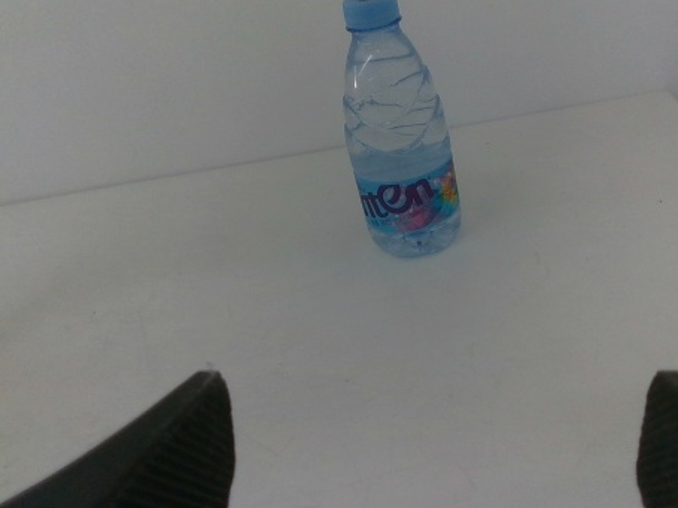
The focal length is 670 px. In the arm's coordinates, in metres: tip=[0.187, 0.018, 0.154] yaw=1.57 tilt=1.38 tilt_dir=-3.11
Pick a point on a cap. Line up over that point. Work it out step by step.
Cap: pixel (373, 12)
Going straight down, the gripper lands: below the image
Offset right in the image ≈ -0.022 m
Offset up in the image ≈ 0.306 m
Image right, in the arm's axes = (cos(yaw), sin(yaw)) = (cos(1.57), sin(1.57)) = (0.001, 1.000)
Image up, in the arm's axes = (-sin(yaw), cos(yaw)) = (-1.000, 0.001)
Move = offset right × image right + offset up × image up = -0.022 × (0.001, 1.000) + 0.306 × (-1.000, 0.001) = (-0.306, -0.022) m
New position = tip + move = (0.187, 0.018) + (-0.306, -0.022) = (-0.119, -0.004) m
Length of the move = √((-0.306)² + (-0.022)²) = 0.307 m
Lined up before moving (within 0.02 m)? 0.307 ≥ 0.02, so no
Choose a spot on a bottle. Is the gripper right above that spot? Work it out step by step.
Bottle: pixel (395, 125)
Going straight down, the gripper lands: below the image
Offset right in the image ≈ -0.020 m
Offset up in the image ≈ 0.300 m
Image right, in the arm's axes = (cos(yaw), sin(yaw)) = (cos(1.57), sin(1.57)) = (0.001, 1.000)
Image up, in the arm's axes = (-sin(yaw), cos(yaw)) = (-1.000, 0.001)
Move = offset right × image right + offset up × image up = -0.020 × (0.001, 1.000) + 0.300 × (-1.000, 0.001) = (-0.300, -0.020) m
New position = tip + move = (0.187, 0.018) + (-0.300, -0.020) = (-0.113, -0.002) m
Length of the move = √((-0.300)² + (-0.020)²) = 0.301 m
Lined up (within 0.02 m)? 0.301 ≥ 0.02, so no
